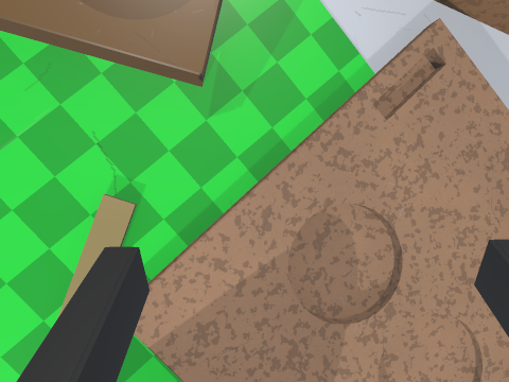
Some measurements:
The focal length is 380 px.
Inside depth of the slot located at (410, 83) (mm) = 6
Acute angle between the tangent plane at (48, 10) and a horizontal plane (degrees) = 0
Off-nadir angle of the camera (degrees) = 9
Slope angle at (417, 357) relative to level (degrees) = 0
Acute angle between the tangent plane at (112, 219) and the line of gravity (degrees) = 90
